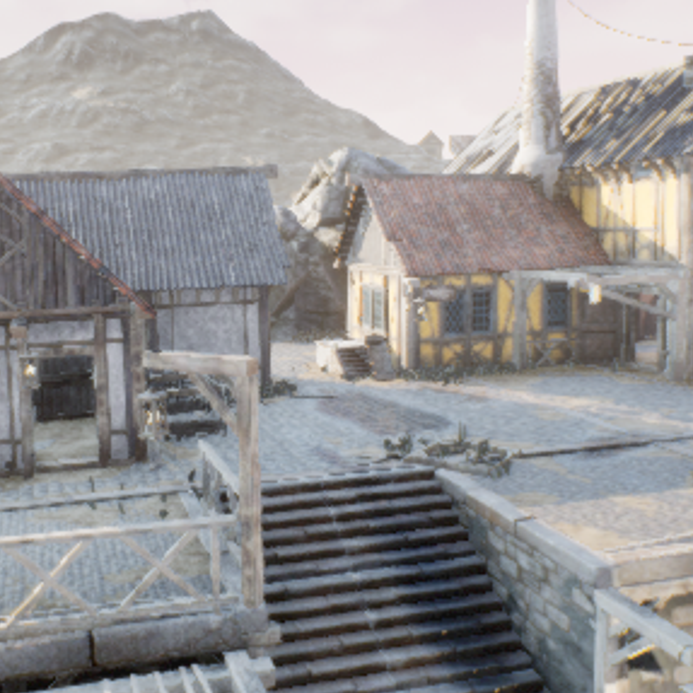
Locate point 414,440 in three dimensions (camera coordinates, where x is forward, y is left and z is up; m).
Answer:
(16.52, -1.23, -1.88)

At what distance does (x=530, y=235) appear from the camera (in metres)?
24.5

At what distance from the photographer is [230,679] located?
27.6ft

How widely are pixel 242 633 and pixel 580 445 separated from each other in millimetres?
9051

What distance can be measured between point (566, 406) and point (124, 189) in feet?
40.4

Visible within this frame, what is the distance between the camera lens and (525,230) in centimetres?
2454

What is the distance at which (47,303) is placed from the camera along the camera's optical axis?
43.4 feet

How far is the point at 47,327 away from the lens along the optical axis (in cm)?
1352

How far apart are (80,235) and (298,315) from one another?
498 inches

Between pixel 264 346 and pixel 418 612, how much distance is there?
9754 millimetres

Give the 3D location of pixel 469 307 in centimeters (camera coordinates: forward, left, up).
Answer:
(2335, -333, 118)

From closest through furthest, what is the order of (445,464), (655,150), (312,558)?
1. (312,558)
2. (445,464)
3. (655,150)

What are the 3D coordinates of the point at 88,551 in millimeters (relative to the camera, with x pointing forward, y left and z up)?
(10630, 3686, -2902)

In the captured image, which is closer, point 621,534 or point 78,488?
point 621,534

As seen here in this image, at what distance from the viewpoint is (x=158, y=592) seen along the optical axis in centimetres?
957

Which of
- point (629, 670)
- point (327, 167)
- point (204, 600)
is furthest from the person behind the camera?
point (327, 167)

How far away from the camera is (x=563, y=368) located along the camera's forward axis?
2429 centimetres

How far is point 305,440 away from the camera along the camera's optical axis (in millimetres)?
16355

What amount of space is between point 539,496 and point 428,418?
4951mm

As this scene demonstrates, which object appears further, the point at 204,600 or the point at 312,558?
the point at 312,558

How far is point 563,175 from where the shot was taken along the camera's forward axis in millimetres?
25638

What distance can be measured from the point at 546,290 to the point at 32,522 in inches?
675
